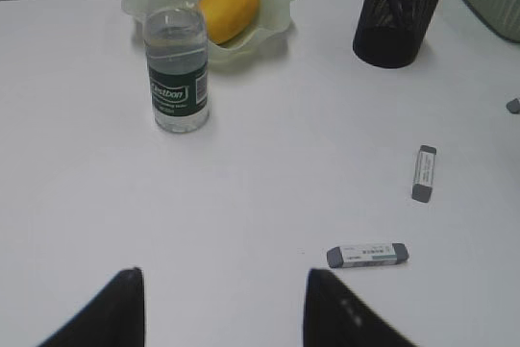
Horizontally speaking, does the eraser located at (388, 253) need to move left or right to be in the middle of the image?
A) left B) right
A)
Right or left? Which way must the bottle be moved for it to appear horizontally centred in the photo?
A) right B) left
A)
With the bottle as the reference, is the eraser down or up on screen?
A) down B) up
A)
